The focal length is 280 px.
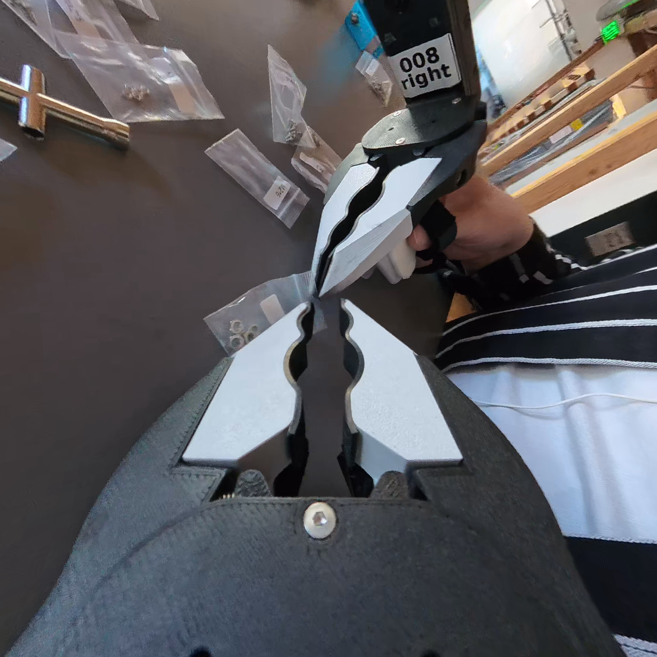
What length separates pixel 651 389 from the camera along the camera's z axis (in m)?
0.150

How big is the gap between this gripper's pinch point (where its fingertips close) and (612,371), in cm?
17.6

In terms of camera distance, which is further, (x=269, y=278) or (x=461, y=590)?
(x=269, y=278)

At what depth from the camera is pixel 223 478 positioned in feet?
0.199

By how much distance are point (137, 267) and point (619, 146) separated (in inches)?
110.44

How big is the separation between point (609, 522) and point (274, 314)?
18.8cm

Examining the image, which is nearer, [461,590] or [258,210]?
[461,590]

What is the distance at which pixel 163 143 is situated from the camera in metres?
0.140

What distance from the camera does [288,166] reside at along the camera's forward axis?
20.0cm

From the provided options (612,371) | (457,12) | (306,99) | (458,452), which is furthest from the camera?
(306,99)

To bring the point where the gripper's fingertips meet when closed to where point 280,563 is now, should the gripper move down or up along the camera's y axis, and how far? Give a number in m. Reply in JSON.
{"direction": "down", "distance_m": 0.053}

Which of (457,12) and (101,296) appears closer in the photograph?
(101,296)

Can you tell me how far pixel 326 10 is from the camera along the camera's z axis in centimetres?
33.2

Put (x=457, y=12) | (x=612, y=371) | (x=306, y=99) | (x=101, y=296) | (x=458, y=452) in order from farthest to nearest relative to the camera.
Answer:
(x=306, y=99) → (x=612, y=371) → (x=457, y=12) → (x=101, y=296) → (x=458, y=452)

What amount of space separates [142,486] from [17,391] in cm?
6.2

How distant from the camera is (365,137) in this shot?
195mm

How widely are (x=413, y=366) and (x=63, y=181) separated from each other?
150 mm

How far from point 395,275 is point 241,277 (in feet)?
0.328

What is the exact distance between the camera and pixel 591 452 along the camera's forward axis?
0.477ft

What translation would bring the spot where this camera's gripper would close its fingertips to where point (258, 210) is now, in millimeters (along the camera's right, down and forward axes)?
(-42, -58, 15)

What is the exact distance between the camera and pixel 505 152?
3.767 metres

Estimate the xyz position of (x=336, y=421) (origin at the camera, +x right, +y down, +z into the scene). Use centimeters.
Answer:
(0.5, 5.4, 15.9)

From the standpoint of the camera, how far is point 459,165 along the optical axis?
0.145m

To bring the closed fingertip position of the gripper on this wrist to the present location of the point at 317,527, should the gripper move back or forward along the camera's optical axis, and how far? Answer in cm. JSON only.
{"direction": "back", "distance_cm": 9.9}

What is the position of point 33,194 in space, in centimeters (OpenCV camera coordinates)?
(-10.7, -4.9, 10.0)

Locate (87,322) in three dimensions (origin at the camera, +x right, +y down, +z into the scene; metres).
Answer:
(-0.087, -0.002, 0.100)

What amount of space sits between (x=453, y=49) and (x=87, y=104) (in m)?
0.189
